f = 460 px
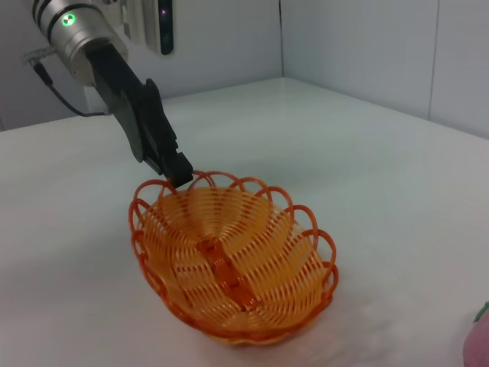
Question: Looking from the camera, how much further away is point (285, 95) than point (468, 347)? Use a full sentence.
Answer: The camera's distance to point (285, 95) is greater than its distance to point (468, 347) by 596 millimetres.

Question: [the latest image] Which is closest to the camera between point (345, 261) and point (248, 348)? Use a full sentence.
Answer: Of point (345, 261) and point (248, 348), the one in front from the camera's view is point (248, 348).

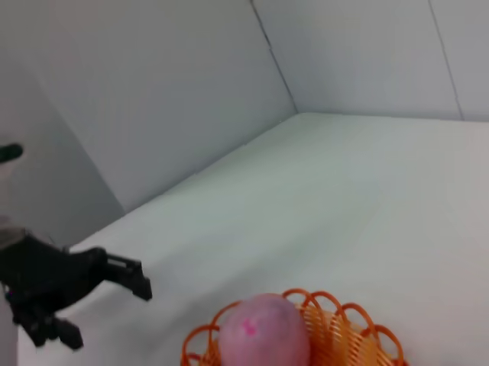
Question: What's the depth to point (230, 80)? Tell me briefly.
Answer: Point (230, 80) lies at roughly 908 millimetres from the camera.

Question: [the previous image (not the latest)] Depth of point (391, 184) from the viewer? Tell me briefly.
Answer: Looking through the camera, point (391, 184) is about 479 millimetres away.

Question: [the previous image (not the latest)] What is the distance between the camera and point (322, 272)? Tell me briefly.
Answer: The photo places point (322, 272) at a depth of 322 millimetres.

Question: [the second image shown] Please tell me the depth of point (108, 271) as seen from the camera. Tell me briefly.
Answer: The range from the camera to point (108, 271) is 410 millimetres.

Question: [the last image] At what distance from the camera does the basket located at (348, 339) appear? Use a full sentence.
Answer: In camera coordinates, the basket located at (348, 339) has a depth of 310 millimetres.

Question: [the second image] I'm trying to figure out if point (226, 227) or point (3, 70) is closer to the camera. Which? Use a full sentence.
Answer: Of point (226, 227) and point (3, 70), nearest the camera position is point (226, 227).

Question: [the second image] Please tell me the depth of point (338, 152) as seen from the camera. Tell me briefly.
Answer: Point (338, 152) sits 674 millimetres from the camera.

